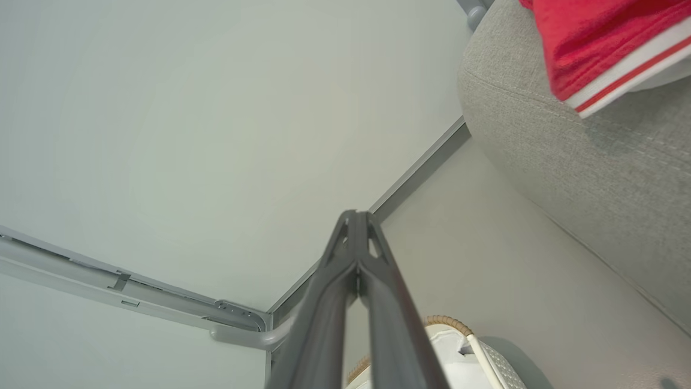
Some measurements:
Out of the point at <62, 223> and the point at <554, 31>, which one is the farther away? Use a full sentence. Of the point at <62, 223> and the point at <554, 31>, the one sitting further away is the point at <62, 223>.
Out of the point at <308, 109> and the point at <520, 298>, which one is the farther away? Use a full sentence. Of the point at <308, 109> and the point at <520, 298>, the one sitting further away is the point at <308, 109>.
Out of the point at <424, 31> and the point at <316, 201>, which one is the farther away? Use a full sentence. Of the point at <424, 31> and the point at <316, 201>, the one sitting further away is the point at <316, 201>.
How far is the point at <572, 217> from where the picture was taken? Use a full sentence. The point at <572, 217> is at a depth of 26.7 centimetres.
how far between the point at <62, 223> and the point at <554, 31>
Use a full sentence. A straight line from the point at <62, 223> to the point at <554, 31> would be 88.9 centimetres long.
